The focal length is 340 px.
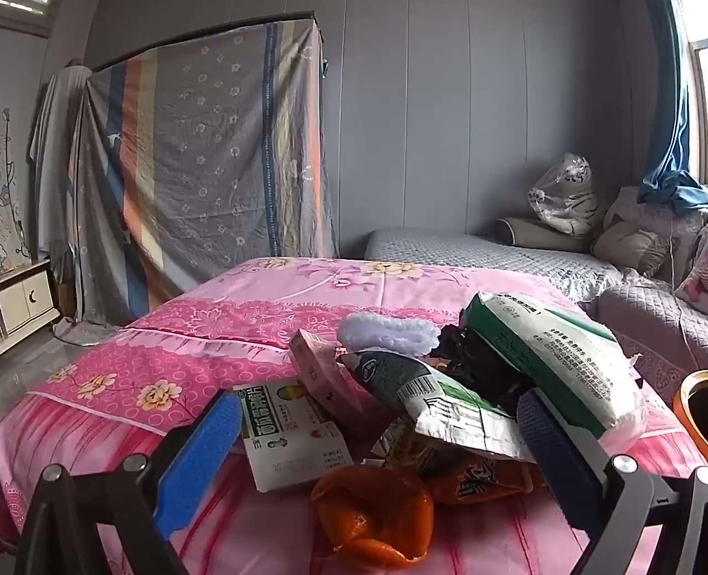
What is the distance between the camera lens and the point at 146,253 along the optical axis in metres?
1.592

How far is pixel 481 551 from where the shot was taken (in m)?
0.138

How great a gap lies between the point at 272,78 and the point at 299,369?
1.570 meters

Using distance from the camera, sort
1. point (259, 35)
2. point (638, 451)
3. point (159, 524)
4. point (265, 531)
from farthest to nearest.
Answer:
point (259, 35), point (638, 451), point (265, 531), point (159, 524)

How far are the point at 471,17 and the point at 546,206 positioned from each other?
1376 mm

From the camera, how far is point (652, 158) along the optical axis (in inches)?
51.09

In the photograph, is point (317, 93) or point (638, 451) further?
point (317, 93)

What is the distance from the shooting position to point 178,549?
13.7cm

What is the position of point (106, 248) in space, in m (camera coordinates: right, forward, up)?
(-1.456, 1.604, 0.229)

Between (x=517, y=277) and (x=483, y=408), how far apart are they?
1.817ft

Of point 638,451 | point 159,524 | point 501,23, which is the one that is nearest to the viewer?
point 159,524

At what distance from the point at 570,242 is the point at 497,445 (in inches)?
79.54

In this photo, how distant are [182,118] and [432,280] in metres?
1.544

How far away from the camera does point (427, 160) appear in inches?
77.15

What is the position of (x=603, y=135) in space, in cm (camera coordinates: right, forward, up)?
(177.2, 179.3, 112.0)

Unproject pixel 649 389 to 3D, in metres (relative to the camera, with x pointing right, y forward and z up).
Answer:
(0.323, 0.258, -0.113)

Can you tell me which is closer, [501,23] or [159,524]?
[159,524]

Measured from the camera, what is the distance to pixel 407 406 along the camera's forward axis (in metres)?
0.161

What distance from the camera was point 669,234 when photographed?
3.839ft

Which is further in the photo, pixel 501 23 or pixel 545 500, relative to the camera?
pixel 501 23

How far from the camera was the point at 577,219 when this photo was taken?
173.2 cm

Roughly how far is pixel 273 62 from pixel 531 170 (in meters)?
1.682

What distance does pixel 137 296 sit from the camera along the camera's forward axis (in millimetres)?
1668
